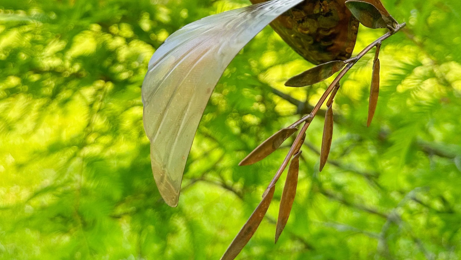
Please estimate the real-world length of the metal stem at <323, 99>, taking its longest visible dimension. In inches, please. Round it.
5
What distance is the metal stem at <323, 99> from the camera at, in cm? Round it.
38
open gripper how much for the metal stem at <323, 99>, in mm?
3
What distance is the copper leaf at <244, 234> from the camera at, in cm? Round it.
36
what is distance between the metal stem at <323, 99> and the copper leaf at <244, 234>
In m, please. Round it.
0.08
